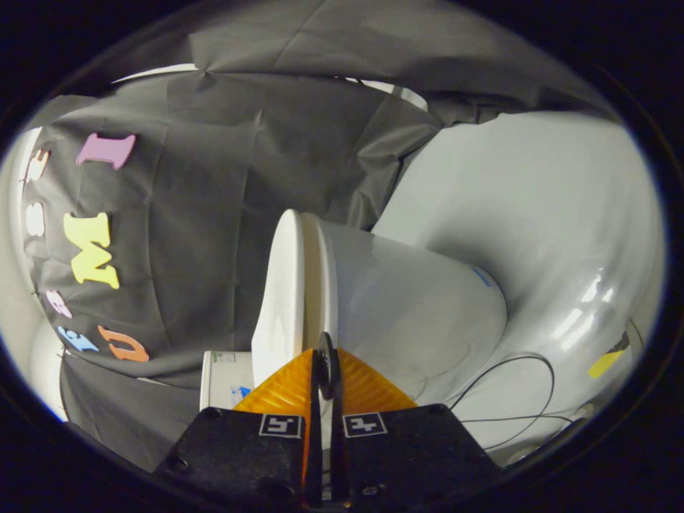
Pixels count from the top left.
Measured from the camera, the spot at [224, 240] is 88.0 centimetres away.
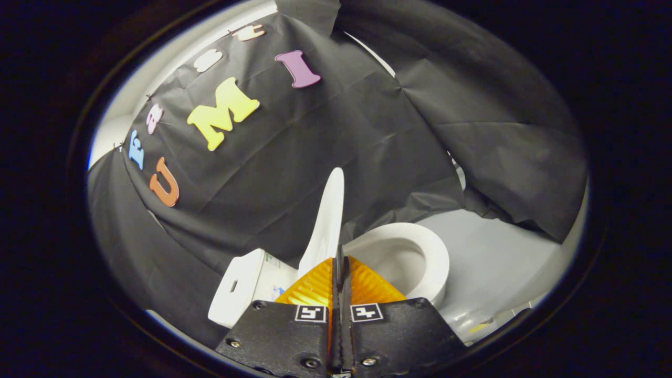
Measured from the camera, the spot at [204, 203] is 82.7 centimetres away.
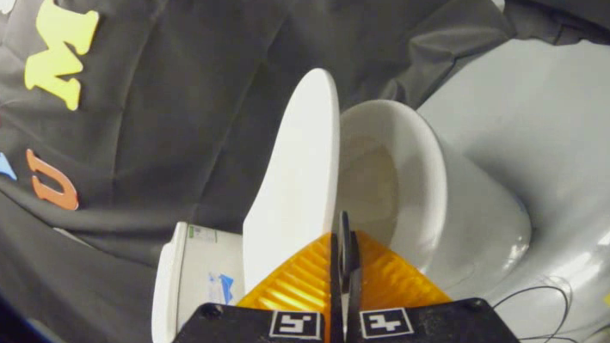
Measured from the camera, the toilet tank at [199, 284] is 48.1 centimetres away.
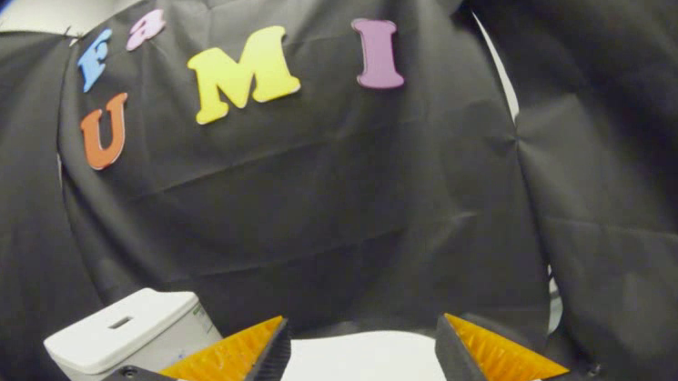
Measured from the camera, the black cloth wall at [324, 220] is 102.3 centimetres away.
